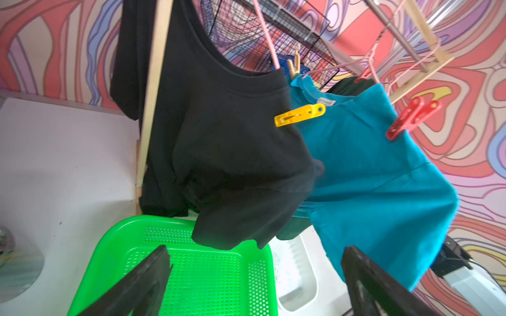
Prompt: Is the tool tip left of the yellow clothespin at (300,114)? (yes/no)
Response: yes

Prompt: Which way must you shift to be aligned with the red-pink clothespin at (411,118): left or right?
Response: right

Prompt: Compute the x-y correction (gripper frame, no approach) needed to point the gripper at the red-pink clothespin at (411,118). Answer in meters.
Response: 0.171 meters right and 0.035 meters up

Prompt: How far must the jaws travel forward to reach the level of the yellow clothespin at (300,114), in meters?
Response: 0.122 meters

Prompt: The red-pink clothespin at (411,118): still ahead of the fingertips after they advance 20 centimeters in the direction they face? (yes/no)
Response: no

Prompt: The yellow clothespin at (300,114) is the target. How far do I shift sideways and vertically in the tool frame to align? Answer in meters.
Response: 0.049 meters right and 0.040 meters up

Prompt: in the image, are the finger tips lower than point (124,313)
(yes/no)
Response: no

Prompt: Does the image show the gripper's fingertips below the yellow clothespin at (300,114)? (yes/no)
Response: yes

